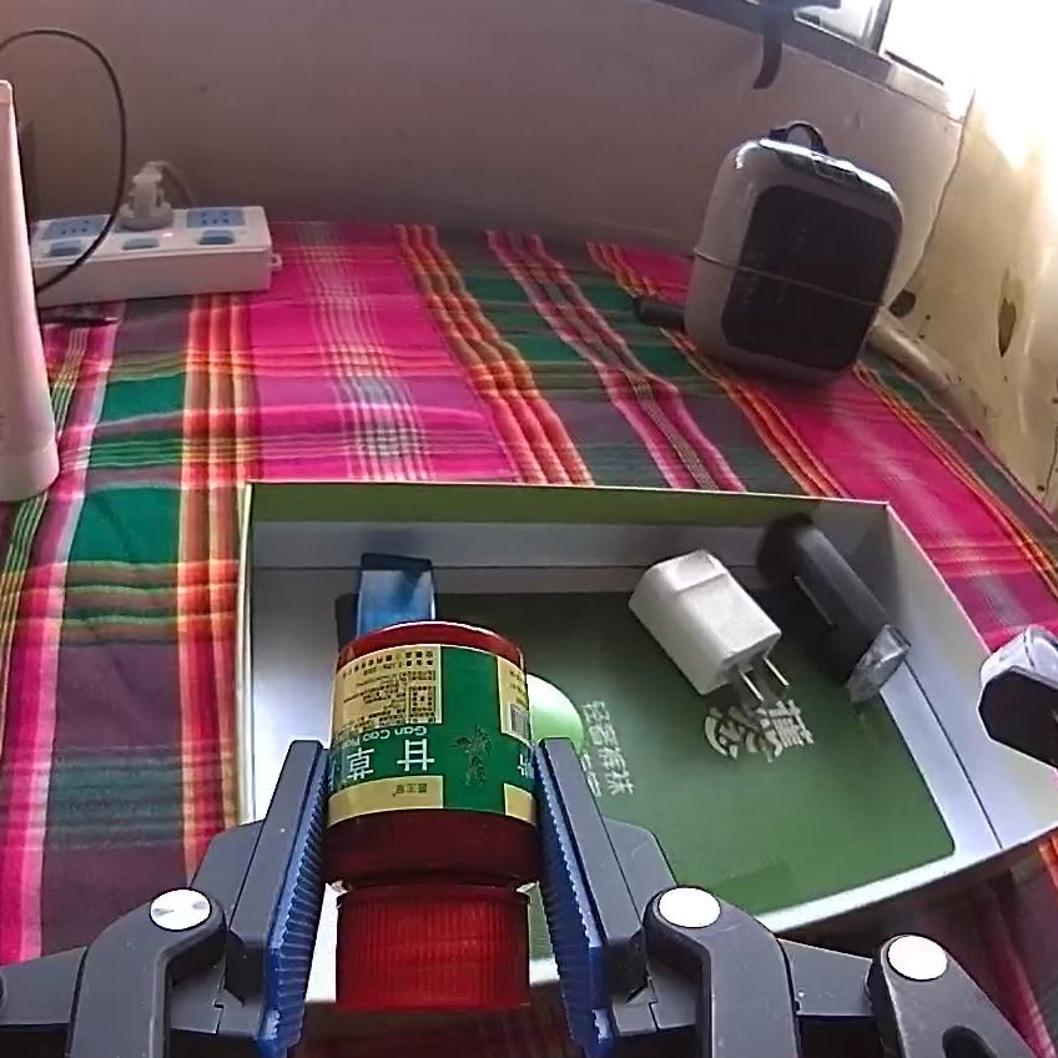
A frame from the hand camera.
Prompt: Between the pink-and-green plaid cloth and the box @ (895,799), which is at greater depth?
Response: The pink-and-green plaid cloth, by depth.

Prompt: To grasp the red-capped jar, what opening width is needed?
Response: Probably around 1in.

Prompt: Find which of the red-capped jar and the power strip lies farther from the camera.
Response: The power strip, I'd say.

